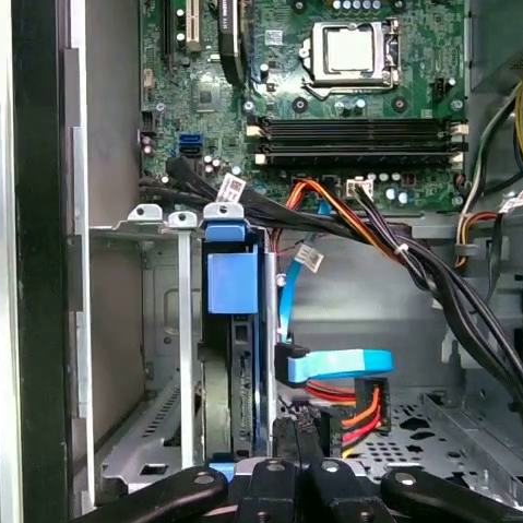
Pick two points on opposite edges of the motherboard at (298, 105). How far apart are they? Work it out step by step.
Physical size ≈ 24.4 cm
Endpoints: (141, 105), (465, 105)
Size in the image = 465 − 141 = 324 px
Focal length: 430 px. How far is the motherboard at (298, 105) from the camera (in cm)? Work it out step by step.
Depth = focal length × physical size ÷ size in the image = 430 × 24.4 ÷ 324 = 32.4 cm
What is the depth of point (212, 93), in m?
0.325
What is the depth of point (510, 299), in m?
0.333
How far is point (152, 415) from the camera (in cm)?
27.1
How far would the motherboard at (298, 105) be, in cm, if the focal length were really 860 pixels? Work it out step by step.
Depth = focal length × physical size ÷ size in the image = 860 × 24.4 ÷ 324 = 64.8 cm
